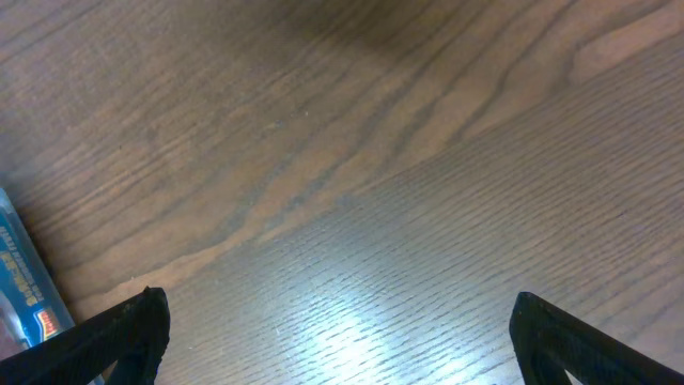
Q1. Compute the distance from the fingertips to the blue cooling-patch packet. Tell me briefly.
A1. Something like 25.7 centimeters.

